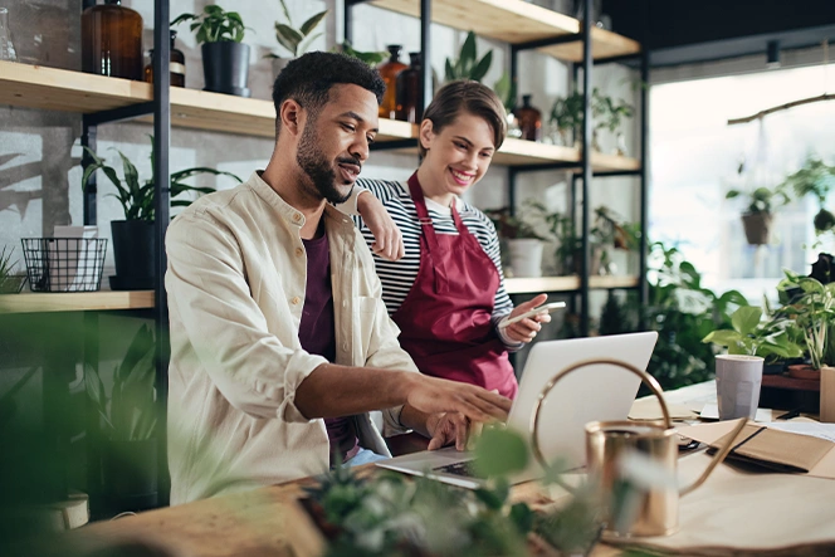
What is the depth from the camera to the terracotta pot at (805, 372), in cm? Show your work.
Edge pixels: (787, 371), (819, 372)
Physical size across the line of sight ≈ 7.2 cm
Size in pixels = √((819 − 787)² + (372 − 371)²) = 32 px
Focal length ≈ 770 px
Depth = focal length × physical size ÷ size in pixels = 770 × 7.2 ÷ 32 = 173.2 cm
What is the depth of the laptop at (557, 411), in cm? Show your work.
Edge pixels: (378, 464), (656, 334)
Physical size across the line of sight ≈ 42.0 cm
Size in pixels = √((656 − 378)² + (464 − 334)²) = 307 px
Depth = focal length × physical size ÷ size in pixels = 770 × 42.0 ÷ 307 = 105.3 cm
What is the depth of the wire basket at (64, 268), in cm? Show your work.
Edge pixels: (23, 256), (105, 256)
Physical size across the line of sight ≈ 20.3 cm
Size in pixels = 105 − 23 = 82 px
Depth = focal length × physical size ÷ size in pixels = 770 × 20.3 ÷ 82 = 190.6 cm
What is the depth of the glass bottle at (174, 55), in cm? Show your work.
Edge pixels: (171, 29), (171, 85)
Physical size across the line of sight ≈ 15.9 cm
Size in pixels = 85 − 29 = 56 px
Depth = focal length × physical size ÷ size in pixels = 770 × 15.9 ÷ 56 = 218.6 cm
